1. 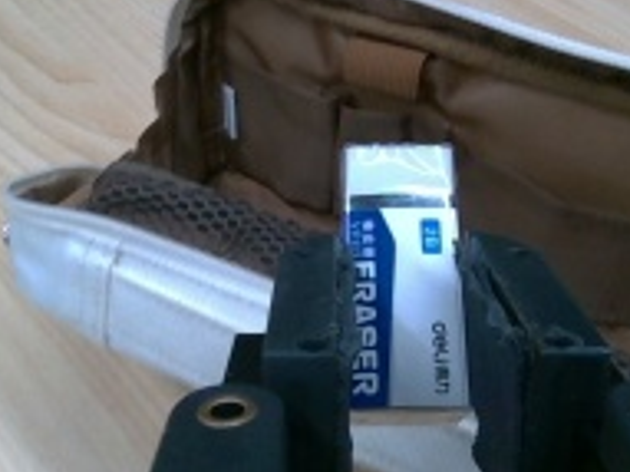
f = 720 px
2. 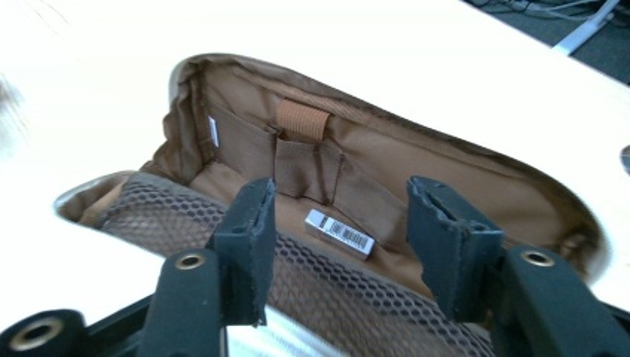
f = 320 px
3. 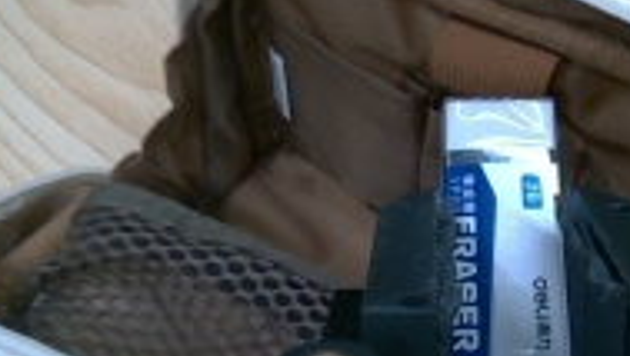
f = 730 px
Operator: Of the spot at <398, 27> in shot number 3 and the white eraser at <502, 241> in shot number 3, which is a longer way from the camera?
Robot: the spot at <398, 27> in shot number 3
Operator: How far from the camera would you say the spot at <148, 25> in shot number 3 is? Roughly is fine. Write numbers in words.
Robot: eleven inches
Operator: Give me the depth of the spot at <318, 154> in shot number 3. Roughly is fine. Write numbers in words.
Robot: eight inches
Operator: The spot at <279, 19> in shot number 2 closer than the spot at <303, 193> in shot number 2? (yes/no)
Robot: no
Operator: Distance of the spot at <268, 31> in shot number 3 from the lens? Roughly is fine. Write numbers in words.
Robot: seven inches
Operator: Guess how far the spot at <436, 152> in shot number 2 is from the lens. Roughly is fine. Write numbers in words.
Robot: five inches
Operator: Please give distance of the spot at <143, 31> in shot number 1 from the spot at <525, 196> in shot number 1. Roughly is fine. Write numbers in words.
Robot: nine inches
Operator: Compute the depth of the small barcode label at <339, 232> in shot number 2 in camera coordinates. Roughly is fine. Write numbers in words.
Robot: eight inches
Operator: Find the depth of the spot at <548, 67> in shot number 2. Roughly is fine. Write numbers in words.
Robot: twelve inches
